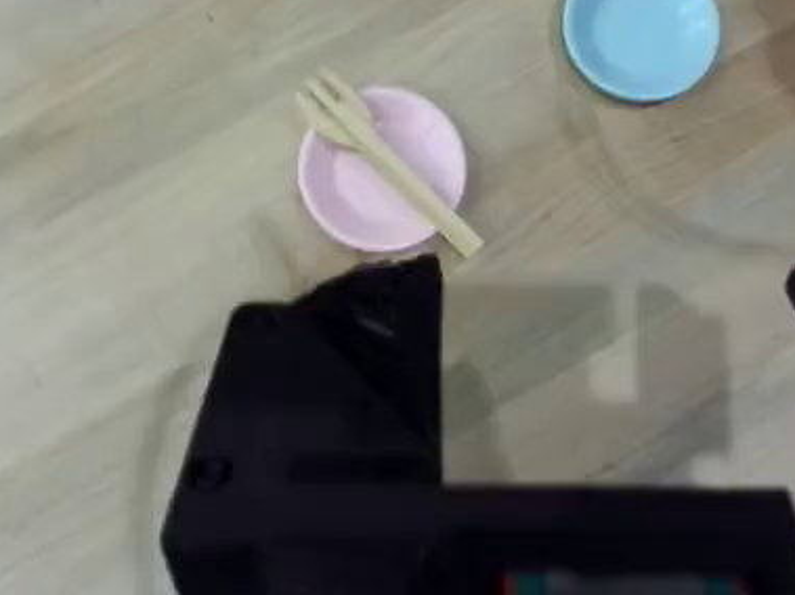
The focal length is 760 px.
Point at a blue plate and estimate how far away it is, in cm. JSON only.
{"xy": [640, 7], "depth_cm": 38.9}
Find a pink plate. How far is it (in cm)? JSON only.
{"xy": [359, 208], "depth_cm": 36.3}
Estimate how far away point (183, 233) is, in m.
0.361
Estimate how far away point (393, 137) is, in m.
0.370
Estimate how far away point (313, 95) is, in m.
0.364
